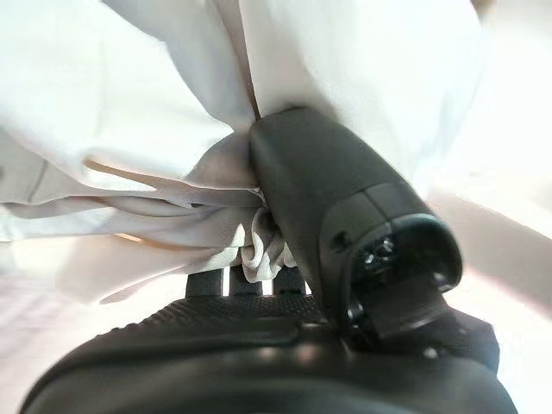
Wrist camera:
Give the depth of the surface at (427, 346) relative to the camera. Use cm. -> 4.7 cm
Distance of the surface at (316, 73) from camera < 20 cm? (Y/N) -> Y
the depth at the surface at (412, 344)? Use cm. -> 4.6 cm
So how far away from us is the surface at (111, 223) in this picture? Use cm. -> 10.0 cm
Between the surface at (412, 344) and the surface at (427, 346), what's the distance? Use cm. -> 0.3 cm
